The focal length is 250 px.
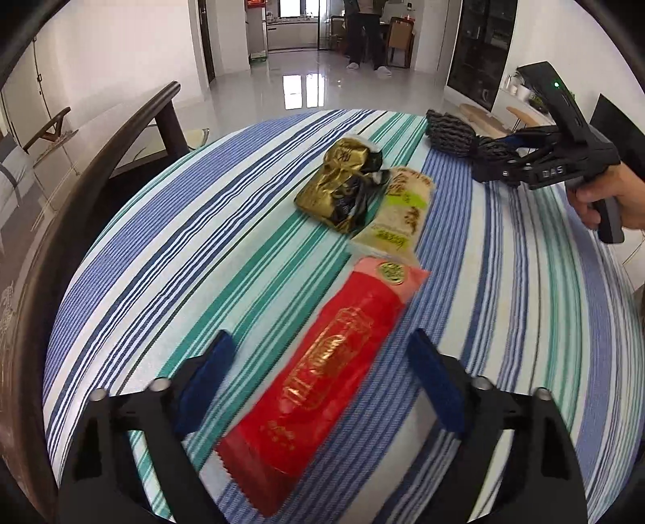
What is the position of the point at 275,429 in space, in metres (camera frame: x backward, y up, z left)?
(-0.074, -0.057, 0.017)

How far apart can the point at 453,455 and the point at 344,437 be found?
0.189ft

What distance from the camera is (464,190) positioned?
193mm

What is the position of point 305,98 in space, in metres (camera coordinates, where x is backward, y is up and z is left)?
(-1.572, 1.316, 0.125)

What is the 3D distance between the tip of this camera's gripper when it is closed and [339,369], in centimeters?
4.3

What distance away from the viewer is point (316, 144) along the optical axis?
0.225 m

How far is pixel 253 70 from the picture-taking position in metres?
2.427

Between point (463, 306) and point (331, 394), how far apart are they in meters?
0.095

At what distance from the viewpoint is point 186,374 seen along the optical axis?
0.246 feet

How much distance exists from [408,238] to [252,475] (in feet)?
0.455

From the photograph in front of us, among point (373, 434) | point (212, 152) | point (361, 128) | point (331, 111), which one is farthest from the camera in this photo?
point (331, 111)

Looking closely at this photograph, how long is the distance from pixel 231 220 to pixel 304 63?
374.3 cm

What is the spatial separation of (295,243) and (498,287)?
5.49 inches

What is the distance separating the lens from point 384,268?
11.2 cm

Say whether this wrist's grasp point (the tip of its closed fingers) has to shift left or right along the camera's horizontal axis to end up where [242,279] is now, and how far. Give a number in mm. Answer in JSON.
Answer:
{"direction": "left", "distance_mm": 46}

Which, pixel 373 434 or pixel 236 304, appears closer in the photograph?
pixel 373 434

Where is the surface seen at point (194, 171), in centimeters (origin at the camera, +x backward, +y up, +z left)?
(-20.3, 9.5, 12.3)

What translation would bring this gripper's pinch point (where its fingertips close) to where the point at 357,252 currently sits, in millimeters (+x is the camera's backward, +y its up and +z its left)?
(-15, 45, -21)

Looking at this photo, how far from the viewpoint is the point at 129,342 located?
111mm

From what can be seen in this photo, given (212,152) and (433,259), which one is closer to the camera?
(433,259)

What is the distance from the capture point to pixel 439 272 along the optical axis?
0.143m

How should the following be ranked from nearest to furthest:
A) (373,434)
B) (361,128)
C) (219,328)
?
1. (373,434)
2. (219,328)
3. (361,128)

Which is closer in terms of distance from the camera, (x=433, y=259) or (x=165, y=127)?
(x=433, y=259)

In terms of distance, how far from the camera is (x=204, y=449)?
0.277ft

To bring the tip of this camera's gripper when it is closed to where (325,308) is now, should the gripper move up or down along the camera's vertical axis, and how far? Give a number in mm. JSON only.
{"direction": "up", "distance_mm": 18}

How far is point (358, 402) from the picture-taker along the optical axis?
0.334ft

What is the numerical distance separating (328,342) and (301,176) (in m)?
0.147
